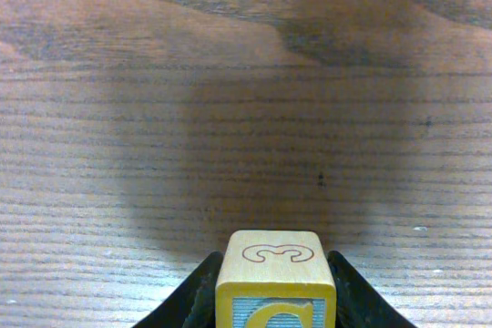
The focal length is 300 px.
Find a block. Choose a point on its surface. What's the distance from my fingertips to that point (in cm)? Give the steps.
Where the fingertips would meet: at (268, 269), depth ≈ 9.5 cm
Block: at (275, 287), depth ≈ 7.0 cm
Ahead = object depth - fingertip depth = 7.0 - 9.5 = -2.5 cm
Right of the fingertips ≈ 0.2 cm
Down from the fingertips ≈ -0.5 cm
Distance = sqrt(ahead^2 + right^2 + down^2) = sqrt((-2.5)^2 + 0.2^2 + (-0.5)^2) = 2.6 cm
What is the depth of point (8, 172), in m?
0.096
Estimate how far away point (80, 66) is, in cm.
9.0
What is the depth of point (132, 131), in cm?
9.4
